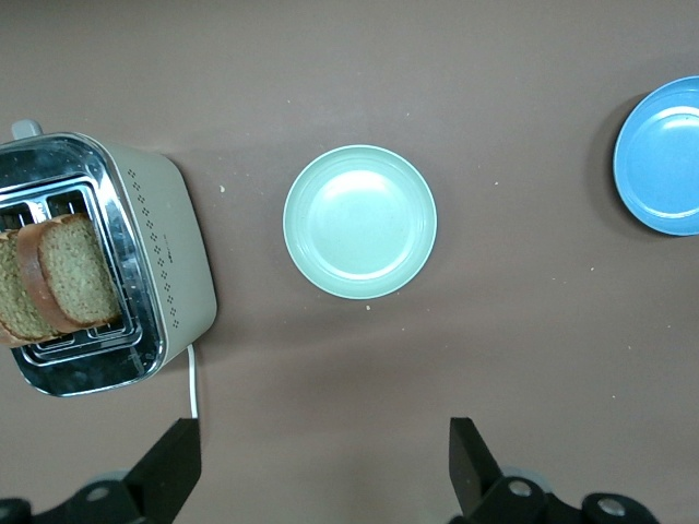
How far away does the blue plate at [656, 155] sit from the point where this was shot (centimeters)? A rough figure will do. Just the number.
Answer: 54
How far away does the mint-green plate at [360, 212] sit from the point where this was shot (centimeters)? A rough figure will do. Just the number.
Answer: 56
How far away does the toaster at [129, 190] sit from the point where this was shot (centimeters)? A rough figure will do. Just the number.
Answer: 40
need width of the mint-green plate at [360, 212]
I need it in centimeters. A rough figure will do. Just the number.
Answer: 20
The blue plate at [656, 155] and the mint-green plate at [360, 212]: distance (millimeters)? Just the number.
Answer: 389
